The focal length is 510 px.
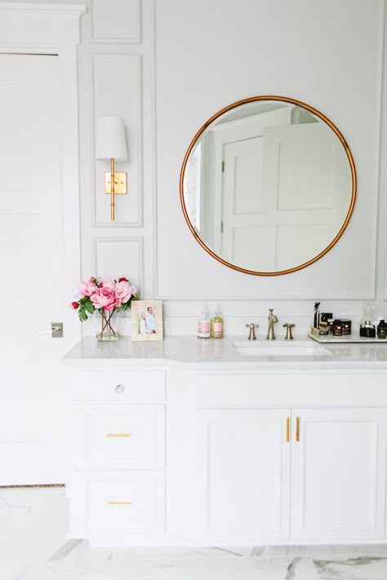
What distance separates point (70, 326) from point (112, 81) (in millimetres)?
1237

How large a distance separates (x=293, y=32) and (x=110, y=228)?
1.32 metres

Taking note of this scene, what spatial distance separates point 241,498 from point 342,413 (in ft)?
1.74

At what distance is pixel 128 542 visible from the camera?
2.08 metres

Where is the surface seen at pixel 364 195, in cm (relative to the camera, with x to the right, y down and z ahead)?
(87, -48, 257)

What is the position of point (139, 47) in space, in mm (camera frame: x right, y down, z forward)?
(-265, -1185, 2471)

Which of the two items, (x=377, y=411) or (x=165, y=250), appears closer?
(x=377, y=411)

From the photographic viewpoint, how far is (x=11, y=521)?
2.35 metres

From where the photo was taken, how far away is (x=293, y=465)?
204 centimetres

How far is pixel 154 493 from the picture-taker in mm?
2080

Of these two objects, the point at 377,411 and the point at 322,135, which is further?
the point at 322,135

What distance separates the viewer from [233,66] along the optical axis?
249cm

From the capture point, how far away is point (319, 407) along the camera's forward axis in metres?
2.03

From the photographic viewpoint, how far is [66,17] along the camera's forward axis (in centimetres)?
243

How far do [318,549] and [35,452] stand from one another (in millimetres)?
1468

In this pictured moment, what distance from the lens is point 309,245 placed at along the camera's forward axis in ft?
8.39

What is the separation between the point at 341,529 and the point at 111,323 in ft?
4.57

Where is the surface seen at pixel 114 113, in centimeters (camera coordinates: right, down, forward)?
(-39, -87, 249)

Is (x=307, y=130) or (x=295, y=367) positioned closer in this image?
(x=295, y=367)

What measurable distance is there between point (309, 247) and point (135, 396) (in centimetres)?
116

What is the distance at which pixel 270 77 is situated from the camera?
2.50 meters
